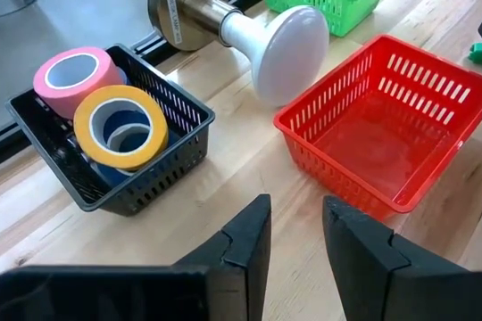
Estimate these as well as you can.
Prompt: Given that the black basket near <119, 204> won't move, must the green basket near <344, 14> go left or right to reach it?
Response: Left.

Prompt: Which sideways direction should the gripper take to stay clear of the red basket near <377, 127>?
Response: Left.

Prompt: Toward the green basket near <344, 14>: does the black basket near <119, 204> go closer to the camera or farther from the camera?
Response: Farther.

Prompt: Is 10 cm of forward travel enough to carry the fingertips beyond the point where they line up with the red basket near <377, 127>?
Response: No.

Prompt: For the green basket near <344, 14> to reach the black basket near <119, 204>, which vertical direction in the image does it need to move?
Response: Down.

